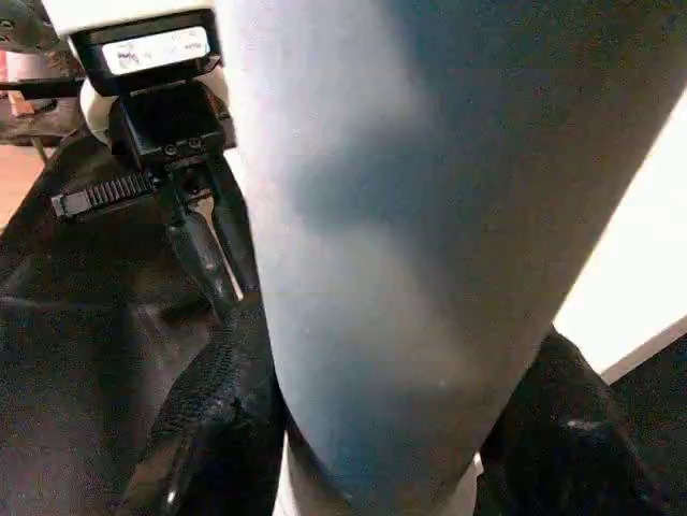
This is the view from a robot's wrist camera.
* **viewer distance to the tube at (x=430, y=215):** 45 mm
* **the tube at (x=430, y=215) to the point at (x=440, y=156) dist:** 6 mm
* **the point at (x=442, y=228) depth:** 45 mm
* **camera range to the point at (x=440, y=156):** 41 mm
* **the point at (x=337, y=139) z distance from camera:** 42 mm
* **the point at (x=537, y=402) camera range:** 67 mm
* **the point at (x=576, y=444) depth from viewpoint:** 62 mm
* **d(the point at (x=196, y=426), the point at (x=337, y=139)):** 45 mm
